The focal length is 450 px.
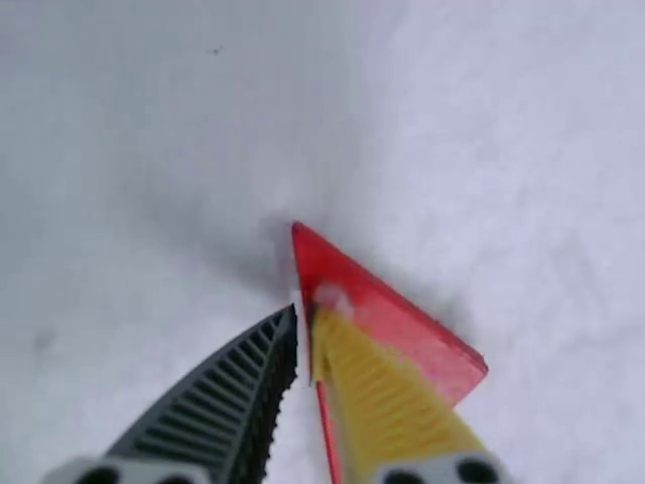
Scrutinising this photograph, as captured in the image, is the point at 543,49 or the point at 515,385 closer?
the point at 543,49

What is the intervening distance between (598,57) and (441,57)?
0.043 m

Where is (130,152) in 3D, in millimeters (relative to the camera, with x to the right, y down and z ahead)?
(-50, -23, 119)

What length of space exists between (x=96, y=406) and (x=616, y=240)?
163 mm

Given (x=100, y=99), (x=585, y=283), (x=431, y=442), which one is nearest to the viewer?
(x=431, y=442)

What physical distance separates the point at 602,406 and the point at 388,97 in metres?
0.124

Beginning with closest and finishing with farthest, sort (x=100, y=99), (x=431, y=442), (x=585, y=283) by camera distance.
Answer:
(x=431, y=442) < (x=100, y=99) < (x=585, y=283)

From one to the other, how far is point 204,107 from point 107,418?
3.86 inches

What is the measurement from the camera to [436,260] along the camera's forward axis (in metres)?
0.133

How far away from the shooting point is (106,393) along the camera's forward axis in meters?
0.137

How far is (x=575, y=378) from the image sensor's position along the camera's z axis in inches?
5.80

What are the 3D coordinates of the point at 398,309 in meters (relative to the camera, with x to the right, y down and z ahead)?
(0.021, 0.019, 0.124)

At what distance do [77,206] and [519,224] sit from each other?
12.2 centimetres

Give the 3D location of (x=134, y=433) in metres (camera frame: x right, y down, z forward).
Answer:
(-0.034, 0.035, 0.084)

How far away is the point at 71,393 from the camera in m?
0.136

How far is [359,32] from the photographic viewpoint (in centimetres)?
11.5

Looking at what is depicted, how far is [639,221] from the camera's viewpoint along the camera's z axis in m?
0.134

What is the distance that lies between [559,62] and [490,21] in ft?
0.072

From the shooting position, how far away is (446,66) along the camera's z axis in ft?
0.389

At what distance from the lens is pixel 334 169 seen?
12.3 centimetres

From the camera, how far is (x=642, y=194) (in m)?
0.132

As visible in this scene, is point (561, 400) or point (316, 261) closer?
point (316, 261)

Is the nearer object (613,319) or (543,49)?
(543,49)
